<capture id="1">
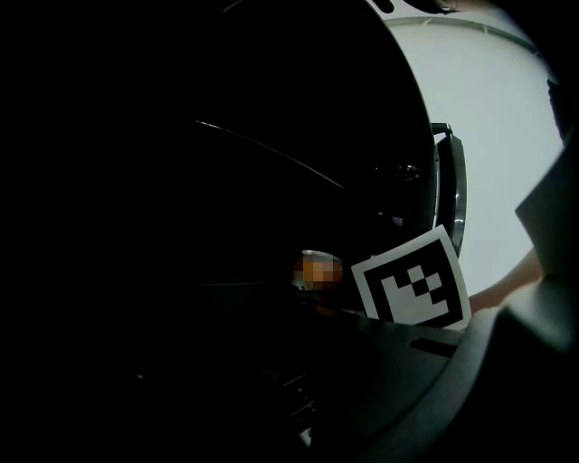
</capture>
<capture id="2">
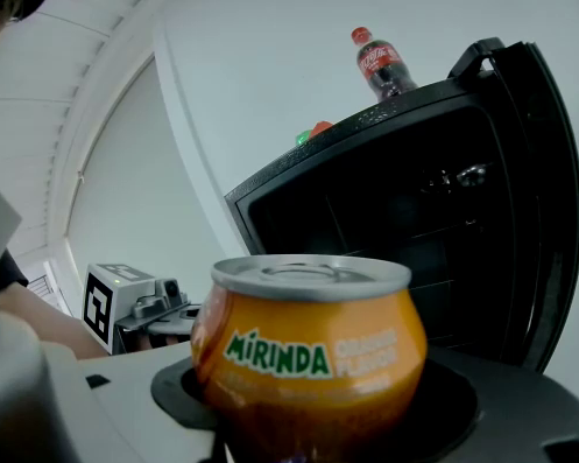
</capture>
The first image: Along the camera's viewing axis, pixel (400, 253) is 6.6 centimeters out.
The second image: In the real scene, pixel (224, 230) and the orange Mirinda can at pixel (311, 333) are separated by 73.5 centimeters, point to point.
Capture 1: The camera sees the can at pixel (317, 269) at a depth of 14.3 centimeters.
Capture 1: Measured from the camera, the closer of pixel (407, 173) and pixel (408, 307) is pixel (408, 307).
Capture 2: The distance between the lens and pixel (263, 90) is 52.3 centimeters.
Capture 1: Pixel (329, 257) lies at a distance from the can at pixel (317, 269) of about 2.2 centimeters.
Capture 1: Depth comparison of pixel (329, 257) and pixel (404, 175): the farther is pixel (404, 175).
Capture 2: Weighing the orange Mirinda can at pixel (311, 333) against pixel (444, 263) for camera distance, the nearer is the orange Mirinda can at pixel (311, 333).
